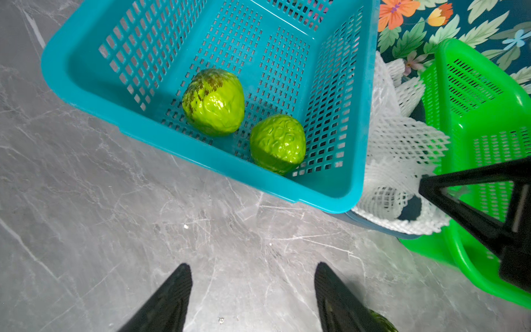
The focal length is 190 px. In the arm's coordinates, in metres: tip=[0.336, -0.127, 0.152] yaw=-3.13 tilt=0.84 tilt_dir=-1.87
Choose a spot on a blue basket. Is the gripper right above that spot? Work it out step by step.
Blue basket: pixel (128, 52)
Going straight down, the gripper lands at: (219, 250)
Error right in the image ≈ -0.111 m
Error up in the image ≈ 0.183 m
Image right, in the arm's axes = (cos(yaw), sin(yaw)) = (cos(-3.13), sin(-3.13)) = (-1.000, -0.012)
Image up, in the arm's axes = (-sin(yaw), cos(yaw)) = (0.012, -1.000)
Move = error right × image right + error up × image up = -0.111 × (-1.000, -0.012) + 0.183 × (0.012, -1.000) = (0.113, -0.182) m
New position = tip + move = (0.336, -0.127) + (0.113, -0.182) = (0.449, -0.309) m
Distance to move = √(0.113² + (-0.182)²) = 0.214 m
Lined up (within 0.02 m)? 0.214 ≥ 0.02, so no
